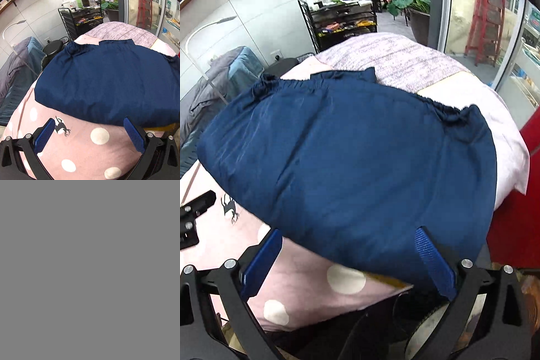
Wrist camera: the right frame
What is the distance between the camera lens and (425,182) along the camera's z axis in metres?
0.183

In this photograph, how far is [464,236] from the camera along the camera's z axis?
0.149m

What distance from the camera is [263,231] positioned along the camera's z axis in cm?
33.8

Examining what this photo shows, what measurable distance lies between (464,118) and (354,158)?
0.576 feet

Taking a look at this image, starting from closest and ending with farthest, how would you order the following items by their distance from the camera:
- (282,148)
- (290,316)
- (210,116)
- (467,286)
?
1. (467,286)
2. (282,148)
3. (290,316)
4. (210,116)

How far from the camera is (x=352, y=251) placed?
17.0 cm

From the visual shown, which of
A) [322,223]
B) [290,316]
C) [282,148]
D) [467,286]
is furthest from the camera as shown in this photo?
[290,316]

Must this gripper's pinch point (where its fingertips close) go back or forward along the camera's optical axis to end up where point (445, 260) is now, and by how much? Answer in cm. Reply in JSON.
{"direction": "back", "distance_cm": 5.7}

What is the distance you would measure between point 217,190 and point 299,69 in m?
0.493

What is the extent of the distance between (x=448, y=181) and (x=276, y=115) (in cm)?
26.8

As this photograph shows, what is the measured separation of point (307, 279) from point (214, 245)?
33.0cm

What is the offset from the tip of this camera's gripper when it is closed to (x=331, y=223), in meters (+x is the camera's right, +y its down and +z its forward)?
(-0.021, 0.010, 0.045)

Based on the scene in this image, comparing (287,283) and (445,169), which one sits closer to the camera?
(445,169)

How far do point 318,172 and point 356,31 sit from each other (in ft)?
2.990

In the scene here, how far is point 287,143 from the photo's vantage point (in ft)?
0.709

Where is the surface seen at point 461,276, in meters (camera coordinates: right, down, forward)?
(0.050, 0.046, 0.062)

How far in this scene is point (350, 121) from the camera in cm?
21.4

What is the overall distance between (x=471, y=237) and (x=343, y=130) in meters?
0.198

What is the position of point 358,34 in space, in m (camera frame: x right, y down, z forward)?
(0.012, -0.787, 0.678)

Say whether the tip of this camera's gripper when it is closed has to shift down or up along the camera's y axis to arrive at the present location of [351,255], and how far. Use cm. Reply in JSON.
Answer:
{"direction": "down", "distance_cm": 4.6}

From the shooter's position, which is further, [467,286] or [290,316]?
[290,316]

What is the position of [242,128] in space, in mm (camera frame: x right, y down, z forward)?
(-234, -106, 272)

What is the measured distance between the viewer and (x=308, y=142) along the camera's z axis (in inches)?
8.31

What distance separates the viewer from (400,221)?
0.166 m

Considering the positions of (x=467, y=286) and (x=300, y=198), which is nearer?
(x=467, y=286)

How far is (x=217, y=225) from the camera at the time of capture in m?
0.363

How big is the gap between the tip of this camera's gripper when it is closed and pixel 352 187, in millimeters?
62
